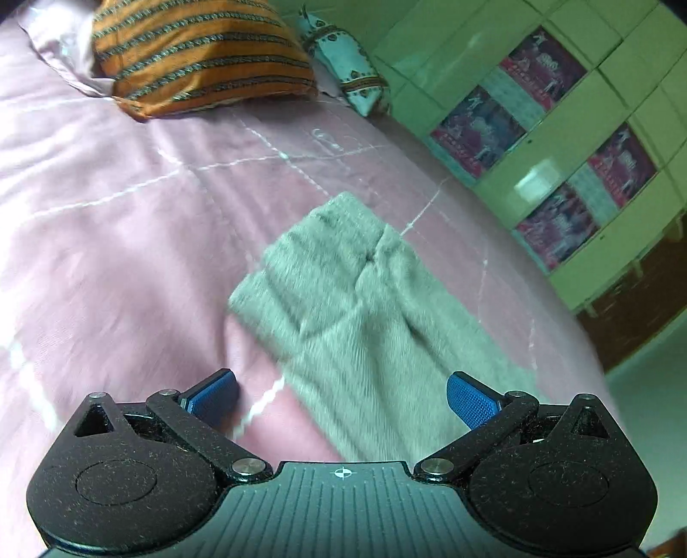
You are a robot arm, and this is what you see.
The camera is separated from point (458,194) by 83.8 cm.
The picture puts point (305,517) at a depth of 4.8 cm.
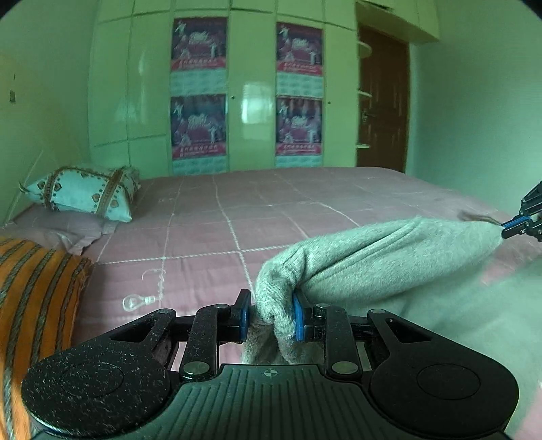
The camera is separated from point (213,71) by 147.8 cm.
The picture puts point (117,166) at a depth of 152.9 cm.
